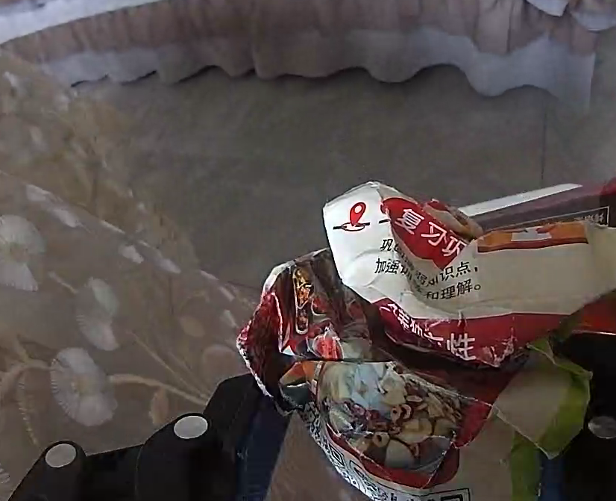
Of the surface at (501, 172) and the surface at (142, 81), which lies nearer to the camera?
surface at (501, 172)
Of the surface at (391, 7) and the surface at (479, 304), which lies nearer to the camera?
surface at (479, 304)
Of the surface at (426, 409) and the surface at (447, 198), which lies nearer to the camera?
surface at (426, 409)
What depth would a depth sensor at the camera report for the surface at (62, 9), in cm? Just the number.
83.7
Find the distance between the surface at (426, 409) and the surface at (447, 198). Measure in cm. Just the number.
61.6
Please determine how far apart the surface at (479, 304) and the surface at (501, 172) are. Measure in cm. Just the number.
64.9
